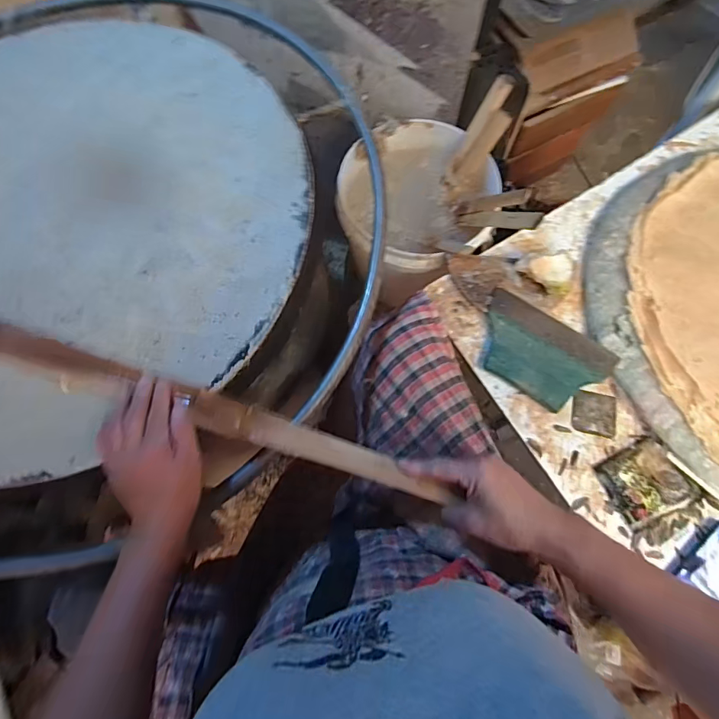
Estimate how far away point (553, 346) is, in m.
0.659
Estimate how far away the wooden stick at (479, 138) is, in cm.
79.9
